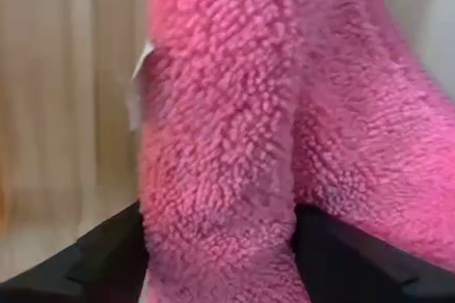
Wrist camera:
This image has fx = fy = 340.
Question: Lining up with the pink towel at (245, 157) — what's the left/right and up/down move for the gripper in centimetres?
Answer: right 0.3 and up 2.7

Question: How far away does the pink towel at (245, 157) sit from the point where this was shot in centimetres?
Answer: 8.5

